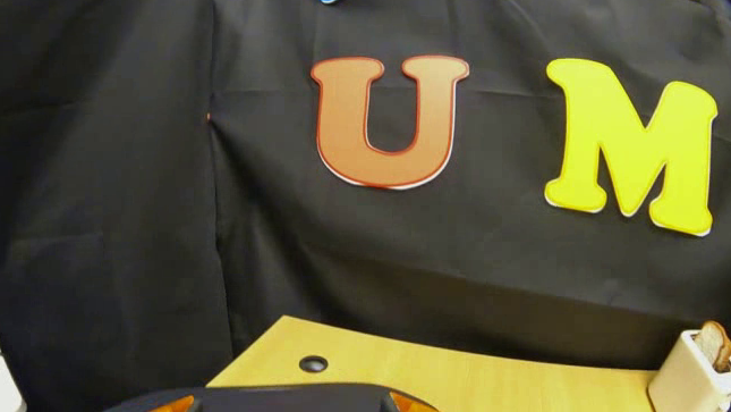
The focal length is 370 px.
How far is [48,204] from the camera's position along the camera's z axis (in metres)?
0.533

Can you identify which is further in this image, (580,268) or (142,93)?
(142,93)

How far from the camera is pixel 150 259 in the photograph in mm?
713

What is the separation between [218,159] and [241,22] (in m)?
0.394

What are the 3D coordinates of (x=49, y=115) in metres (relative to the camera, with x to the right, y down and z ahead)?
(-0.624, -0.249, 0.504)

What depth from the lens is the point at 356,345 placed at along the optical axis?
0.640 metres

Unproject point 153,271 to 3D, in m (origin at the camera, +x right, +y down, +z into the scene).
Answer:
(-0.494, 0.166, 0.720)

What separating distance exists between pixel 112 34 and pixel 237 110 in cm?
37.0

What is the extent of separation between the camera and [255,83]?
2.415ft

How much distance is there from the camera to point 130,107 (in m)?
0.637

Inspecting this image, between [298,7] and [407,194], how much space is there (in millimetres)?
539

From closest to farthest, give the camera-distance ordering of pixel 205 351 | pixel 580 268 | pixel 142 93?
1. pixel 580 268
2. pixel 142 93
3. pixel 205 351

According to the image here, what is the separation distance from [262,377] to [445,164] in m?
0.521

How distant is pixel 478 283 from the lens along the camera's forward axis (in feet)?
1.949

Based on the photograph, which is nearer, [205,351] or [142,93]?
[142,93]

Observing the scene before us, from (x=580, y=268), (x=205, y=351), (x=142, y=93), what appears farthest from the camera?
(x=205, y=351)

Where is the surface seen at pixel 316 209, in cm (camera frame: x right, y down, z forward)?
(-9.5, 0.7, 70.1)

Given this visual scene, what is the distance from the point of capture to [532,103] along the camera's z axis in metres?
0.528

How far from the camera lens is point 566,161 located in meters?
0.512

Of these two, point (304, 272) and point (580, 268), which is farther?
point (304, 272)

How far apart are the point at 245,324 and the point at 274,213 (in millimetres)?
360

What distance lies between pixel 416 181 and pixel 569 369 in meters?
0.507

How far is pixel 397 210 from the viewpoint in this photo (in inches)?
25.53
